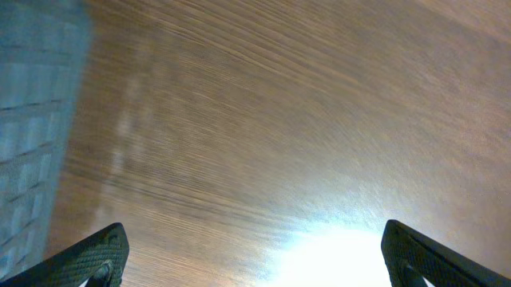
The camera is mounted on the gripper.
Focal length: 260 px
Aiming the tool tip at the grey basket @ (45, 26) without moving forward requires 5.2 in left and 2.7 in up.
